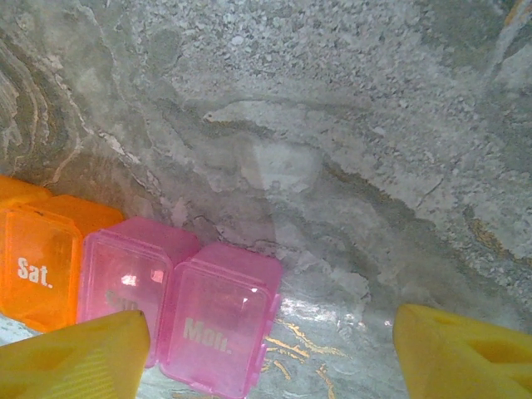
In the gripper's frame, what is the left/right and up/down move toward the cap at pixel [130, 257]? Tell me briefly.
Answer: Just 4.0 cm left and 1.8 cm up.
Please estimate how far the cap at pixel [130, 257] lies ahead of the gripper tips along its pointing axis. Tell me briefly.
Answer: Close to 0.7 cm.
